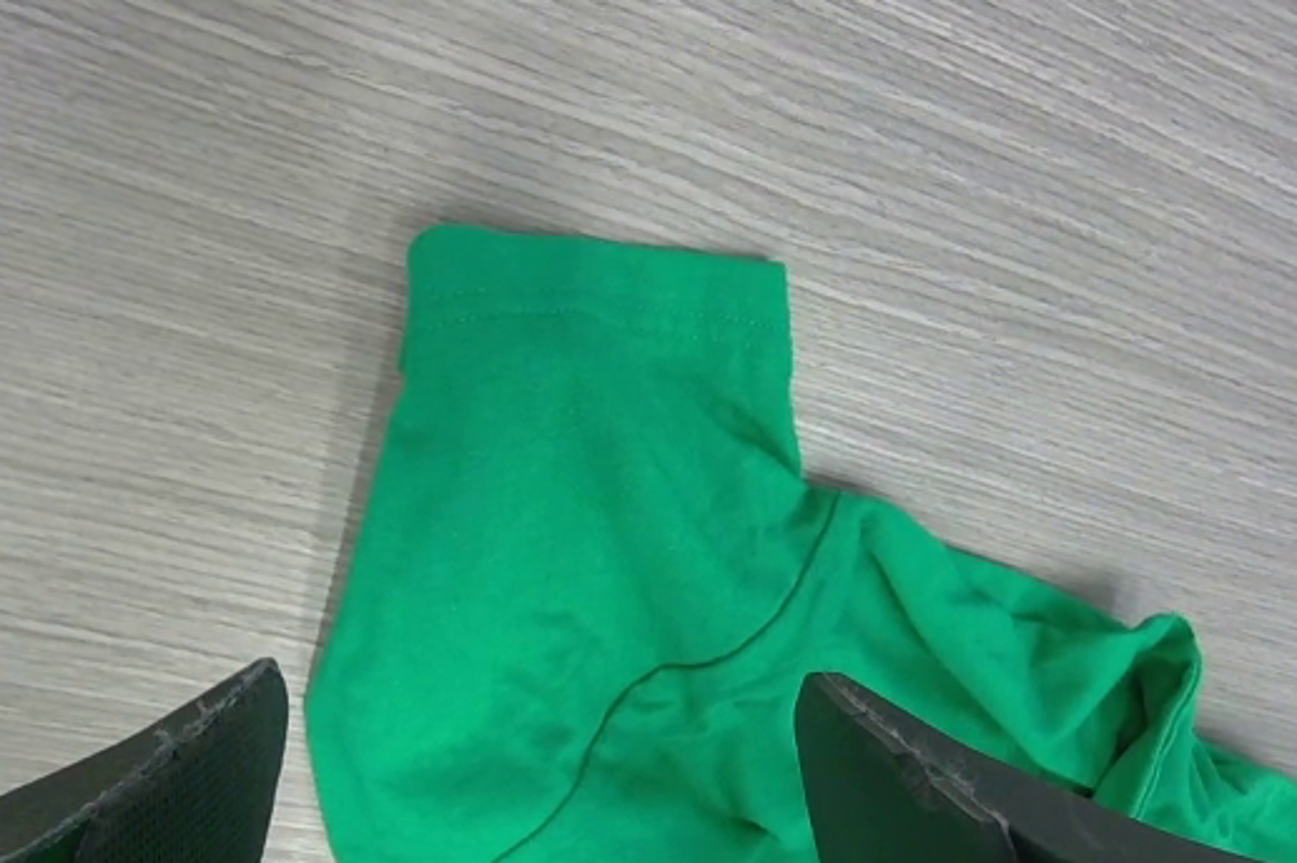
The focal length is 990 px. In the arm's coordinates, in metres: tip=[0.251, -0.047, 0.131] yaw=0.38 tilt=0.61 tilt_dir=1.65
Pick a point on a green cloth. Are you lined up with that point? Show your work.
Green cloth: pixel (600, 588)
Where the gripper would land if lowered vertically: (470, 519)
Offset right in the picture ≈ 0.035 m
Offset up in the picture ≈ -0.022 m
Picture right, in the arm's axes = (cos(yaw), sin(yaw)) = (cos(0.38), sin(0.38)) = (0.929, 0.371)
Picture up, in the arm's axes = (-sin(yaw), cos(yaw)) = (-0.371, 0.929)
Move = offset right × picture right + offset up × picture up = 0.035 × (0.929, 0.371) + (-0.022) × (-0.371, 0.929) = (0.041, -0.007) m
Target = tip + move = (0.251, -0.047) + (0.041, -0.007) = (0.292, -0.054) m
Length of the move = √(0.041² + (-0.007)²) = 0.042 m
Lined up (within 0.02 m)? 0.042 ≥ 0.02, so no
